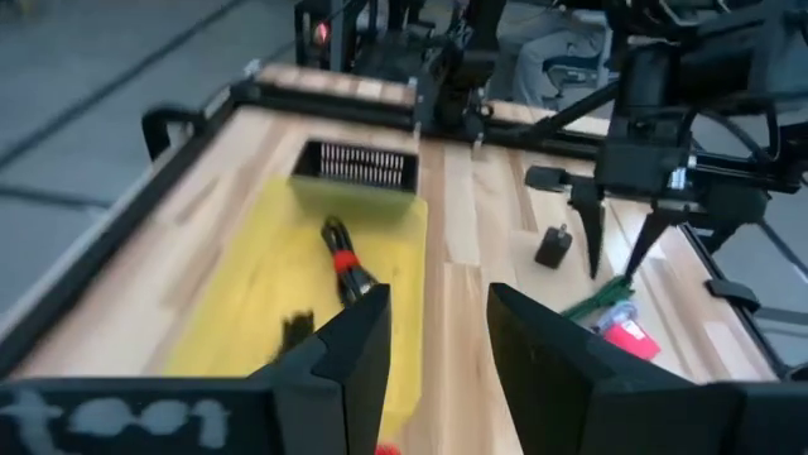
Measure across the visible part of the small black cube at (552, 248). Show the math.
Physical span ≈ 5.4 cm
Edges: (545, 264), (565, 224)
Span in the image = √((565 - 545)² + (264 - 224)²) = 45 px
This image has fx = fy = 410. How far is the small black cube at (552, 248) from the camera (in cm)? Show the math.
Depth = focal length × physical span / span in the image = 410 × 5.4 / 45 = 49.2 cm
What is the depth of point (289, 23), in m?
3.611
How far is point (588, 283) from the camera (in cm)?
50.2
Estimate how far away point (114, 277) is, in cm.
41.4
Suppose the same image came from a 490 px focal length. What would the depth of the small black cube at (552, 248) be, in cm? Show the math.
Depth = focal length × physical span / span in the image = 490 × 5.4 / 45 = 58.8 cm
